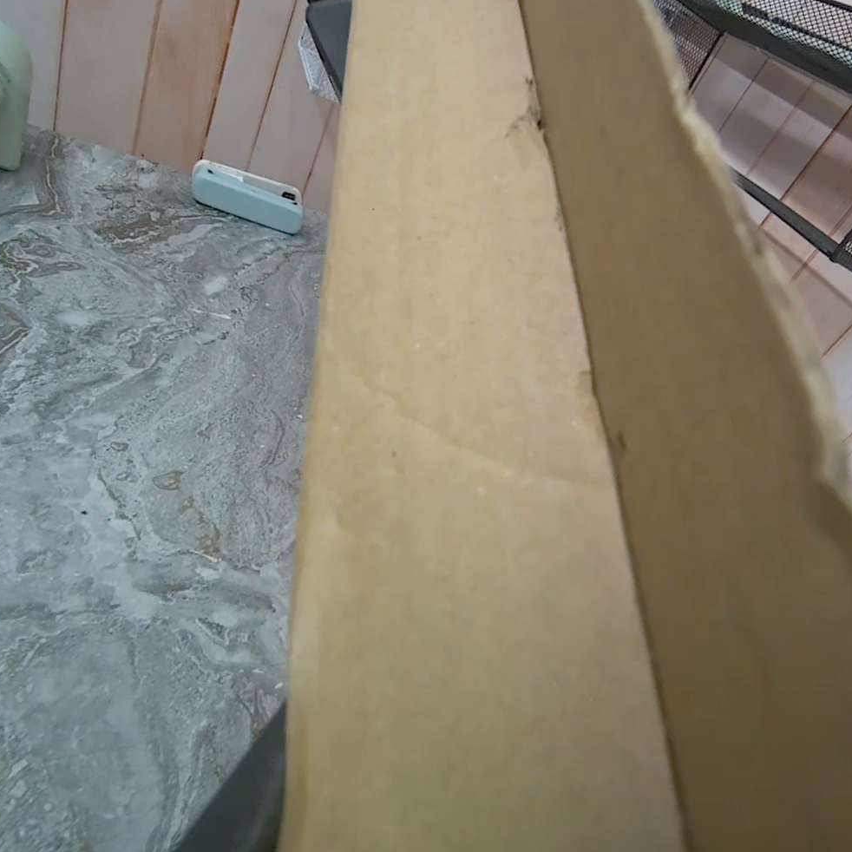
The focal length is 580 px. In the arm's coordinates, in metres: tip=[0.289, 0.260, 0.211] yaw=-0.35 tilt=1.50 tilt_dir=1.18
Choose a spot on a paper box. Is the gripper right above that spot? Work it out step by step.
Paper box: at (462, 396)
Going straight down, the gripper lands at: (480, 696)
Error right in the image ≈ -0.021 m
Error up in the image ≈ 0.019 m
Image right, in the arm's axes = (cos(yaw), sin(yaw)) = (cos(-0.35), sin(-0.35)) = (0.939, -0.343)
Image up, in the arm's axes = (-sin(yaw), cos(yaw)) = (0.343, 0.939)
Move = error right * image right + error up * image up = -0.021 * (0.939, -0.343) + 0.019 * (0.343, 0.939) = (-0.013, 0.025) m
New position = tip + move = (0.289, 0.260) + (-0.013, 0.025) = (0.276, 0.285) m
Distance to move = sqrt((-0.013)^2 + 0.025^2) = 0.028 m
Lined up (within 0.02 m)? 0.028 >= 0.02, so no
